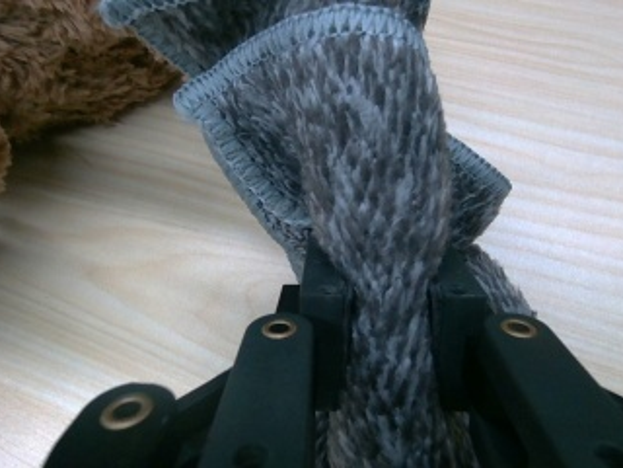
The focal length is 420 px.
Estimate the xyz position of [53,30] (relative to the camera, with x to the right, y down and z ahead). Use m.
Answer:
(-0.097, -0.077, 0.165)

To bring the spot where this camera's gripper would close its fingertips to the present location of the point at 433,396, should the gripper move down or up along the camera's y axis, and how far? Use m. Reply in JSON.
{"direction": "down", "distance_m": 0.023}

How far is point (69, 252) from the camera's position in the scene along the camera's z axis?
0.202 meters

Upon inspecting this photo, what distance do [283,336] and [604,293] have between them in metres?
0.154

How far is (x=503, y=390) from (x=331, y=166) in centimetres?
4.8

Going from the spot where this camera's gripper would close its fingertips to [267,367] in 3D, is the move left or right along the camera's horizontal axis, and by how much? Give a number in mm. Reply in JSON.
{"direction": "left", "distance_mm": 22}

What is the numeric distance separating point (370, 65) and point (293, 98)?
16 mm

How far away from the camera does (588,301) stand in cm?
16.3

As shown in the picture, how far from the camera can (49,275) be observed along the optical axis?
199 mm

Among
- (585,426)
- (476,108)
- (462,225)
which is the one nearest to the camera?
(585,426)

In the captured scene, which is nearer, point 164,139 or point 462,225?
point 462,225

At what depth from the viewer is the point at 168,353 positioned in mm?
176

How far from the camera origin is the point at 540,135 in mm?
196

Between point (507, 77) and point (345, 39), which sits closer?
point (345, 39)

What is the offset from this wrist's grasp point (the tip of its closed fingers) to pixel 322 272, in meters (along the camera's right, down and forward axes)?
(-0.014, 0.001, -0.028)

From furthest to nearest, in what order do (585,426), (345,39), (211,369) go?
(211,369) → (345,39) → (585,426)

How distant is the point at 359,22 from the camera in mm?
75

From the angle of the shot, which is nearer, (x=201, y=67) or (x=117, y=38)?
(x=201, y=67)

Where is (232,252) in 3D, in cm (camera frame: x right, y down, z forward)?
(-3.5, 0.8, 19.1)

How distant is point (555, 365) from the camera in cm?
6.0

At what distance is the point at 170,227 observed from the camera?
0.201 meters

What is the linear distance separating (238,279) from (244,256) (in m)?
0.011

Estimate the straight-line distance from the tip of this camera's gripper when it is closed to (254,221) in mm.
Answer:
95

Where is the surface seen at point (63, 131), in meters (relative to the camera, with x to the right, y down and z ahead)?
(-0.132, -0.055, 0.234)

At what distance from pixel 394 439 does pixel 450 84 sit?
0.191 meters

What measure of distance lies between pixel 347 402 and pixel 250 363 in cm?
2.4

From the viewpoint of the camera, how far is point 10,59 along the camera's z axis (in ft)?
0.550
